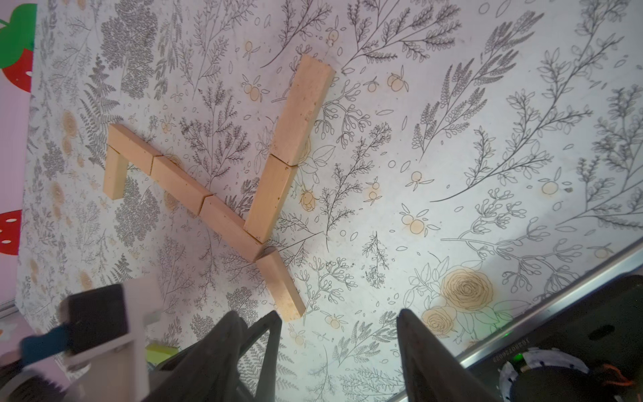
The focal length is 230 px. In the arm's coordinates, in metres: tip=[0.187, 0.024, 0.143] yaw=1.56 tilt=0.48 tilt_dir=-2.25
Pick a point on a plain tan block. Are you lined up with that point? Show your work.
Plain tan block: pixel (313, 76)
Going straight down, the gripper lands at: (371, 228)
Gap right in the image ≈ -0.052 m
Gap up in the image ≈ 0.129 m
Image right, in the arm's axes = (cos(yaw), sin(yaw)) = (cos(1.56), sin(1.56)) = (0.011, 1.000)
Image up, in the arm's axes = (-sin(yaw), cos(yaw)) = (-1.000, 0.011)
Move = gap right × image right + gap up × image up = -0.052 × (0.011, 1.000) + 0.129 × (-1.000, 0.011) = (-0.130, -0.051) m
Goal = tip + move = (0.187, 0.024) + (-0.130, -0.051) = (0.057, -0.027) m
Length of the move = √((-0.130)² + (-0.051)²) = 0.140 m
Lined up (within 0.02 m)? 0.140 ≥ 0.02, so no
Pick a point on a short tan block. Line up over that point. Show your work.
Short tan block: pixel (280, 285)
Going straight down, the gripper lands at: (371, 228)
Gap right in the image ≈ -0.098 m
Gap up in the image ≈ -0.071 m
Image right, in the arm's axes = (cos(yaw), sin(yaw)) = (cos(1.56), sin(1.56)) = (0.011, 1.000)
Image up, in the arm's axes = (-sin(yaw), cos(yaw)) = (-1.000, 0.011)
Move = gap right × image right + gap up × image up = -0.098 × (0.011, 1.000) + (-0.071) × (-1.000, 0.011) = (0.070, -0.099) m
Goal = tip + move = (0.187, 0.024) + (0.070, -0.099) = (0.257, -0.075) m
Length of the move = √(0.070² + (-0.099)²) = 0.121 m
Lined up before moving (within 0.02 m)? 0.121 ≥ 0.02, so no
